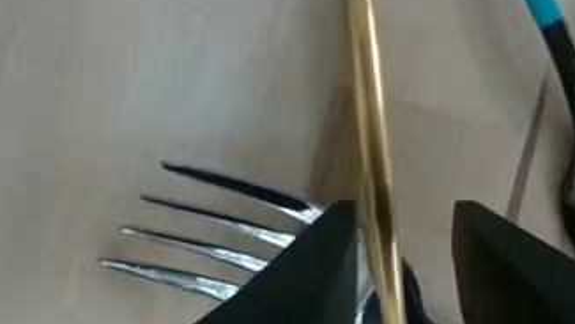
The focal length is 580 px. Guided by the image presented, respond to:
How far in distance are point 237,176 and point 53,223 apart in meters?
0.039

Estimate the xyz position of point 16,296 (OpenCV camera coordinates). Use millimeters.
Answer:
(-56, 28, 129)

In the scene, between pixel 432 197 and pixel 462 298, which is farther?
pixel 432 197

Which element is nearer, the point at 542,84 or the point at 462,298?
the point at 462,298

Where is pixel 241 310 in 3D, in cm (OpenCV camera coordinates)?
(-0.5, 1.6, 6.6)

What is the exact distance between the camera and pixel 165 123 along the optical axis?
124 millimetres

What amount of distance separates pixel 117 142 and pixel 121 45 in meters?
0.020

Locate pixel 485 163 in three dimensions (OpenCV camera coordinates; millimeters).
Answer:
(44, 0, 123)

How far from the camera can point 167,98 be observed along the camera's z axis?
0.403ft

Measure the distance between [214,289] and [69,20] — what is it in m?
0.063

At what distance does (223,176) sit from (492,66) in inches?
2.46

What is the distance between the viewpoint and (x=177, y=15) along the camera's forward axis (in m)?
0.121

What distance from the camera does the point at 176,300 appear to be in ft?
0.422

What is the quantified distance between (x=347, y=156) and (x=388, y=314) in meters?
0.035

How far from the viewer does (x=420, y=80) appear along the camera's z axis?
12.1cm

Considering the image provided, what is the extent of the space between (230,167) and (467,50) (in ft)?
0.185

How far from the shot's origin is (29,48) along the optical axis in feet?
0.401

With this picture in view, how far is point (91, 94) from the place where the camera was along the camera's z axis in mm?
123

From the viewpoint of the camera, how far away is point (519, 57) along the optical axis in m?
0.120

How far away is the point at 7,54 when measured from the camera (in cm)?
12.2
